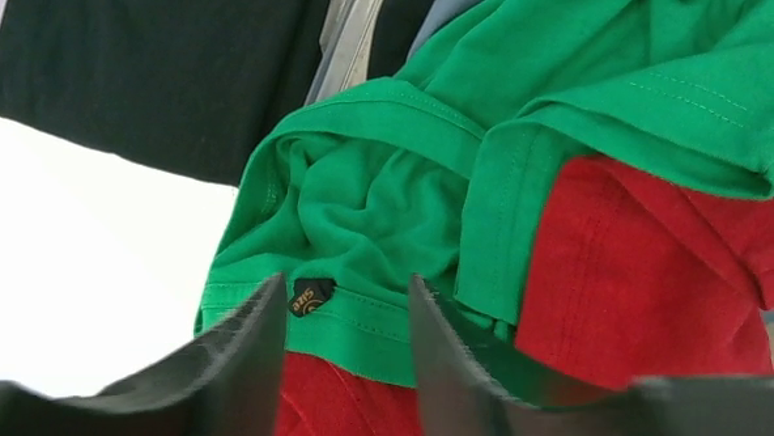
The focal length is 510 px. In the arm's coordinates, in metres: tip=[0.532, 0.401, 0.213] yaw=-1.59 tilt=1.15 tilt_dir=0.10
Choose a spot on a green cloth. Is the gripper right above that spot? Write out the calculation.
Green cloth: at (624, 47)
Going straight down, the gripper lands at: (373, 302)
Error right in the picture ≈ 0.099 m
Error up in the picture ≈ 0.099 m
Picture right, in the arm's axes = (cos(yaw), sin(yaw)) = (cos(-1.59), sin(-1.59)) = (-0.019, -1.000)
Picture up, in the arm's axes = (-sin(yaw), cos(yaw)) = (1.000, -0.019)
Move = error right · picture right + error up · picture up = 0.099 · (-0.019, -1.000) + 0.099 · (1.000, -0.019) = (0.097, -0.101) m
Goal = tip + move = (0.532, 0.401) + (0.097, -0.101) = (0.629, 0.300) m
Distance to move = √(0.097² + (-0.101)²) = 0.140 m
Lined up (within 0.02 m)? 0.140 ≥ 0.02, so no
